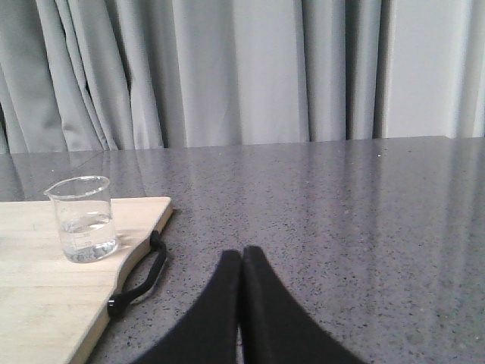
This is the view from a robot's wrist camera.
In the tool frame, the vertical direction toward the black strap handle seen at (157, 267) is down.
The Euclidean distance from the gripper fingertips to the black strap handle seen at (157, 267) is 21cm.
